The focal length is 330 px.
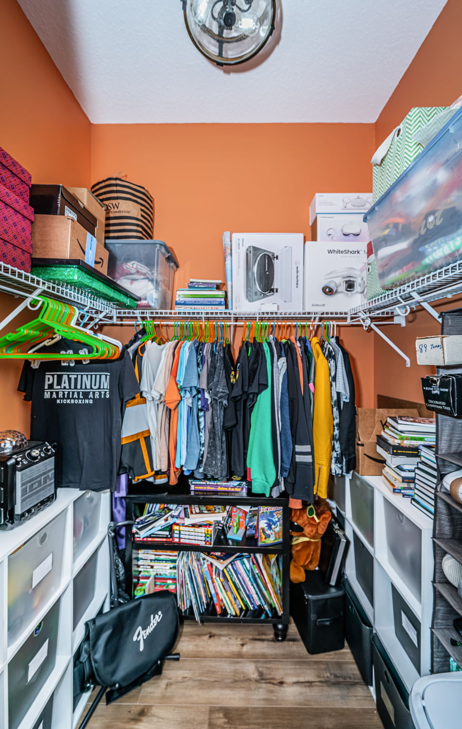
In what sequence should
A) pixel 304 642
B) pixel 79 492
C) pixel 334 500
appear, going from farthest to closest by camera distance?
pixel 334 500 > pixel 304 642 > pixel 79 492

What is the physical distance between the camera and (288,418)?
1.75 m

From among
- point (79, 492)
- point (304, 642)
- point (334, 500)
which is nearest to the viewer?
point (79, 492)

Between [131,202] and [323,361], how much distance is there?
4.93ft

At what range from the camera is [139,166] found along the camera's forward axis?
227 centimetres

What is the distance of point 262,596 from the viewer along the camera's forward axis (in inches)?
75.7

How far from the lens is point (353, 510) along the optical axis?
191 cm

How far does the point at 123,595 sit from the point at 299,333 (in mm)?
1859

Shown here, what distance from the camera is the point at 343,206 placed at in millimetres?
2057

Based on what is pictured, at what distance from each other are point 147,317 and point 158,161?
1128 mm

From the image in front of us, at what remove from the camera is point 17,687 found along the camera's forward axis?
1.08 metres

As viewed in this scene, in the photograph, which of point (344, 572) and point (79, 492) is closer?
point (79, 492)

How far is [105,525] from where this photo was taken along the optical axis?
5.96 feet

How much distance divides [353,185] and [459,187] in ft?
5.07

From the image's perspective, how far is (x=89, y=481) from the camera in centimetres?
154

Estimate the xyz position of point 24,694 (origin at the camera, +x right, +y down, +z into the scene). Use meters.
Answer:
(-0.71, 1.13, 1.12)

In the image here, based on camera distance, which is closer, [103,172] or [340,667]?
[340,667]

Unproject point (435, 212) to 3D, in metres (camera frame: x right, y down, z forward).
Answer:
(0.65, -0.48, 1.04)

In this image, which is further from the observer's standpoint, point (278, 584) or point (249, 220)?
point (249, 220)

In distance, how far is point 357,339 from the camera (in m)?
2.28

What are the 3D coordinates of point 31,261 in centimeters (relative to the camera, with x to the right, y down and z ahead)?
(-76, -39, 125)

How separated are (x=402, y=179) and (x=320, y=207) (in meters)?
0.98

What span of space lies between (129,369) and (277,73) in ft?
6.07
